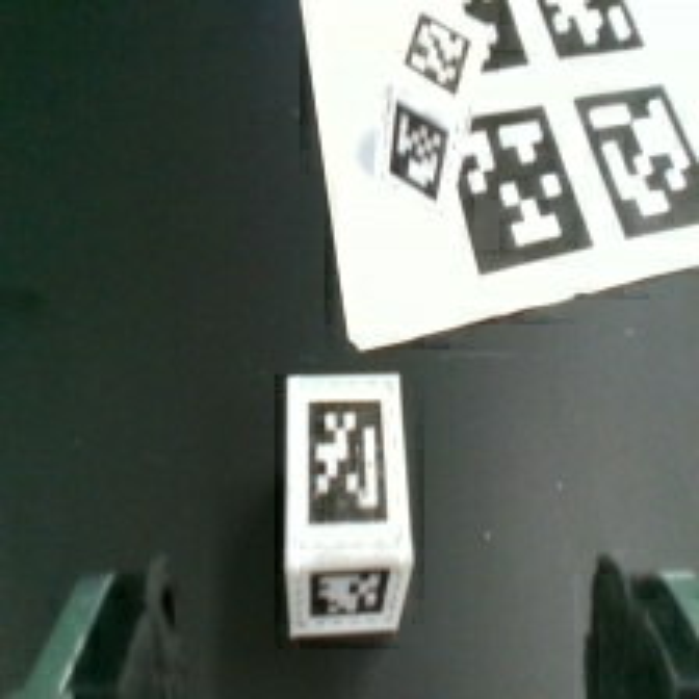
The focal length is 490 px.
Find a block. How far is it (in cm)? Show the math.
Position in the image: (347, 541)
Endpoints: (285, 507), (407, 507)
Apparent size = 407 − 285 = 122 px
Real size ≈ 3.0 cm
Depth = focal length × real size ÷ apparent size = 490 × 3.0 ÷ 122 = 12.0 cm
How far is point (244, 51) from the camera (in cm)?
21.8
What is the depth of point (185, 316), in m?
0.172
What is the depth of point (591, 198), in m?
0.201
